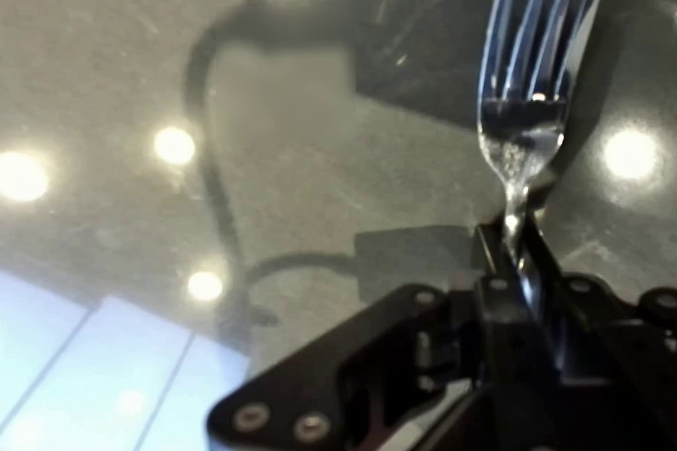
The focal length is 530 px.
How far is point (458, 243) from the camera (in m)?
0.176
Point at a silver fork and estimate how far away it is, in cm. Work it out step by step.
Location: (526, 85)
Edge pixels: (479, 86), (567, 110)
Size in pixels = √((567 − 479)² + (110 − 86)²) = 91 px
Actual size ≈ 2.6 cm
Depth = focal length × actual size / size in pixels = 530 × 2.6 / 91 = 15.1 cm
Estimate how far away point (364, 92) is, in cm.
15.0
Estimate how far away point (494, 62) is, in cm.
14.1
